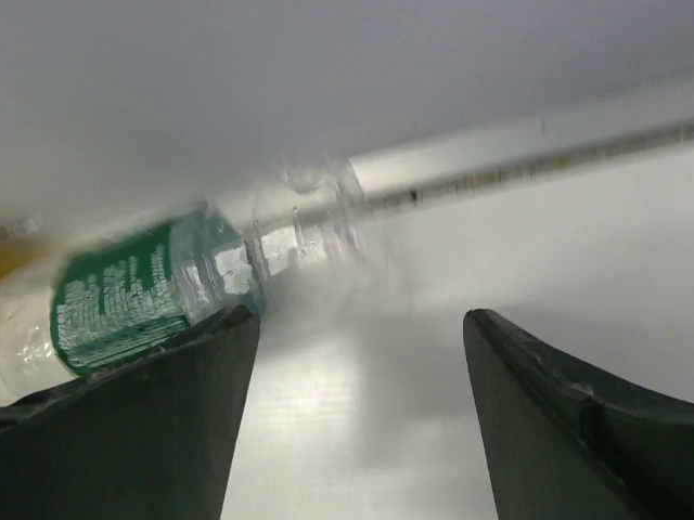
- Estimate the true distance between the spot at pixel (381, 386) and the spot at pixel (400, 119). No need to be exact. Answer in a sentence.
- It comes to 11 cm.
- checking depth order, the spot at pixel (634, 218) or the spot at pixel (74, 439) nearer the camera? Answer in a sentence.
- That's the spot at pixel (74, 439).
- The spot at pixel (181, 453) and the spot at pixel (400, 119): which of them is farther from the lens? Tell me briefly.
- Farther: the spot at pixel (400, 119)
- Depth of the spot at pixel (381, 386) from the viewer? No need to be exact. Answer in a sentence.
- The camera is 19 cm from the spot at pixel (381, 386).
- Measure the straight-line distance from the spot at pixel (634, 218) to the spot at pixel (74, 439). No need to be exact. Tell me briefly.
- About 19 cm.
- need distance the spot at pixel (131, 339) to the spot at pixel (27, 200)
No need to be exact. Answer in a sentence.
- They're about 12 cm apart.
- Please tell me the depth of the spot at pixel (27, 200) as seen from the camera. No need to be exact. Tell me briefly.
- Estimated at 24 cm.
